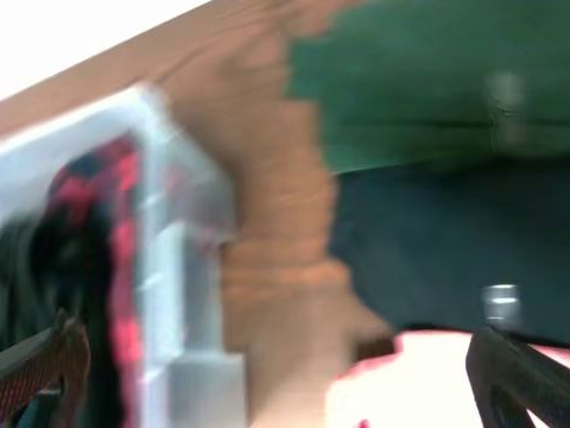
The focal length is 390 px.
1. Tell me the along-axis distance from the gripper's tips to the black garment seen at <539, 225>.
approx. 145 mm
2. Relative to the gripper, how far over to the left or right is the black garment seen at <539, 225>?
right by 164 mm
